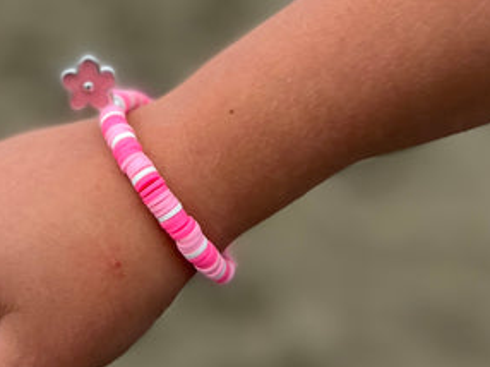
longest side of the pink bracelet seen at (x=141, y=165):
7.2 cm
